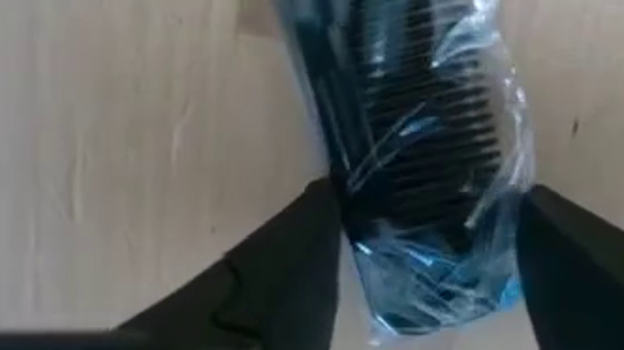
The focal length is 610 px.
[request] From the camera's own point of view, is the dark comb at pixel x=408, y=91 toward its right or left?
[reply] Right
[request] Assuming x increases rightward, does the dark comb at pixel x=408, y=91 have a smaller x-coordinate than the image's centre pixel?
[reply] No
